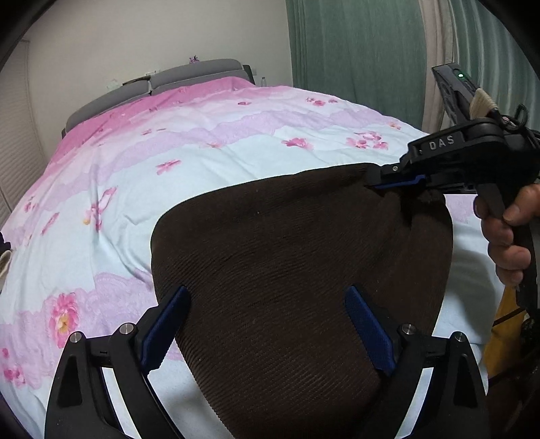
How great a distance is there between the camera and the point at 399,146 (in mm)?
364

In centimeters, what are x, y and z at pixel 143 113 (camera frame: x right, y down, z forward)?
(-70.7, -66.3, 90.0)

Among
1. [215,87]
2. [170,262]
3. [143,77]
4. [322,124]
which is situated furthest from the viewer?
[143,77]

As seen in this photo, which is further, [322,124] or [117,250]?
[322,124]

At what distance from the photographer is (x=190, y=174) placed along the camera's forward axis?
0.289 metres

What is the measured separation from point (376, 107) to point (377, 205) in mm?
1618

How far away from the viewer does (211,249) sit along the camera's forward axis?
0.412 ft

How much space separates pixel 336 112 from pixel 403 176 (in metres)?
0.511

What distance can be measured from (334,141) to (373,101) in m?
1.371

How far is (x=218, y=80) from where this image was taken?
120.8cm

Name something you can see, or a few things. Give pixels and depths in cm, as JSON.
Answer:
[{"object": "grey headboard", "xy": [196, 73], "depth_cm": 138.6}, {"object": "flowered bed cover", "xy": [203, 169], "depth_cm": 30.0}]

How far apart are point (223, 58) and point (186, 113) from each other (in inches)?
58.89

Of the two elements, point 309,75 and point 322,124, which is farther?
point 309,75

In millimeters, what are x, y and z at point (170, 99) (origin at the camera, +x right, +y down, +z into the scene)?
(-625, -844, 1051)

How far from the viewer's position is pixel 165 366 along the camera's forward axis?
0.407 feet

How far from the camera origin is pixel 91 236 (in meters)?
0.235

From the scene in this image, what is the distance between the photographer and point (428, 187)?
0.549 feet

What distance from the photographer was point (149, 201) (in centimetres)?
25.9
